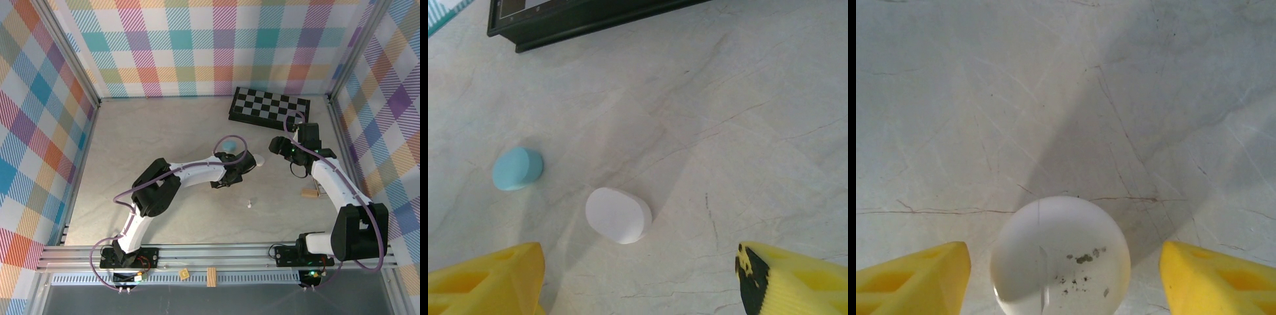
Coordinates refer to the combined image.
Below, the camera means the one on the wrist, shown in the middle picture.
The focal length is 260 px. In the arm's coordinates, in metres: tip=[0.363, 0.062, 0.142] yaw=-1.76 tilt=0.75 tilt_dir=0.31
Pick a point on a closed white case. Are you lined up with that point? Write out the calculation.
Closed white case: pixel (618, 215)
Where the gripper would land if it went straight down: (704, 228)
Offset right in the picture ≈ -0.065 m
Offset up in the picture ≈ 0.012 m
Picture right, in the arm's axes = (cos(yaw), sin(yaw)) = (cos(-1.76), sin(-1.76)) = (-0.188, -0.982)
Picture up, in the arm's axes = (-sin(yaw), cos(yaw)) = (0.982, -0.188)
Move = offset right * picture right + offset up * picture up = -0.065 * (-0.188, -0.982) + 0.012 * (0.982, -0.188) = (0.024, 0.062) m
Goal = tip + move = (0.363, 0.062) + (0.024, 0.062) = (0.387, 0.124) m
Distance to move = sqrt(0.024^2 + 0.062^2) = 0.066 m
Lined up (within 0.02 m)? 0.066 >= 0.02, so no
